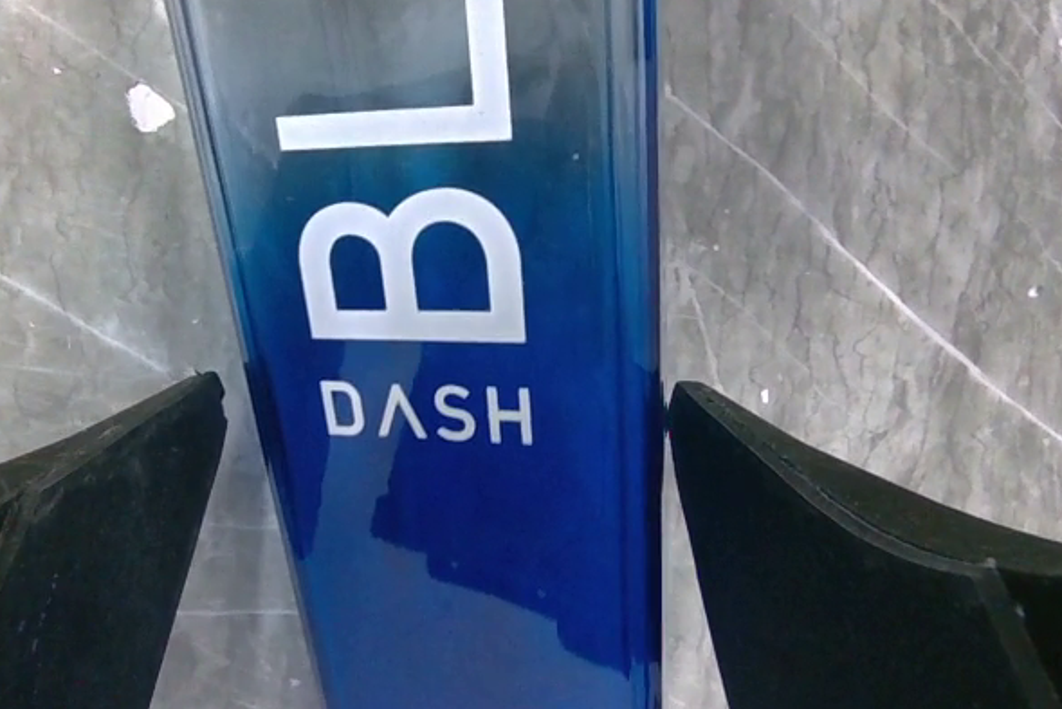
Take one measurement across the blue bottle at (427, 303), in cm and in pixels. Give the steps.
True size ≈ 5.7 cm
Edge pixels: (236, 307), (656, 300)
Size in the image = sqrt((656 - 236)^2 + (307 - 300)^2) = 420 px
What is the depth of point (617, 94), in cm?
8.9
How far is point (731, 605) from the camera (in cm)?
11.2
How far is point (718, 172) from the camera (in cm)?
21.4
